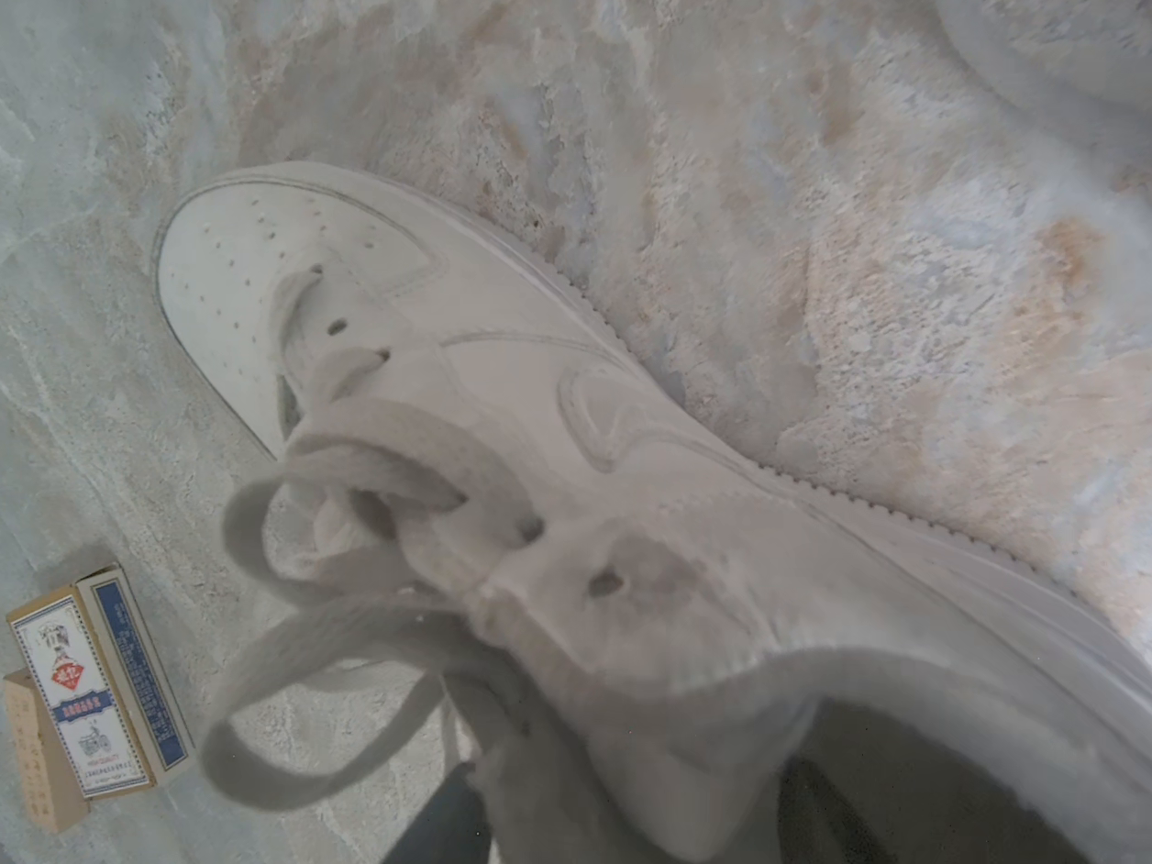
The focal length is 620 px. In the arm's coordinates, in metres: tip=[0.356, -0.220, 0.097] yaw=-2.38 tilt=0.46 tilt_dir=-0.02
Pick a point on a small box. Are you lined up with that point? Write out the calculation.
Small box: pixel (57, 806)
Going straight down, the gripper lands at: (737, 582)
Gap right in the image ≈ -0.320 m
Gap up in the image ≈ -0.141 m
Image right, in the arm's axes = (cos(yaw), sin(yaw)) = (cos(-2.38), sin(-2.38)) = (-0.724, -0.690)
Image up, in the arm's axes = (-sin(yaw), cos(yaw)) = (0.690, -0.724)
Move = gap right × image right + gap up × image up = -0.320 × (-0.724, -0.690) + (-0.141) × (0.690, -0.724) = (0.134, 0.323) m
Target = tip + move = (0.356, -0.220) + (0.134, 0.323) = (0.490, 0.103) m
Length of the move = √(0.134² + 0.323²) = 0.350 m
Lined up (within 0.02 m)? 0.350 ≥ 0.02, so no
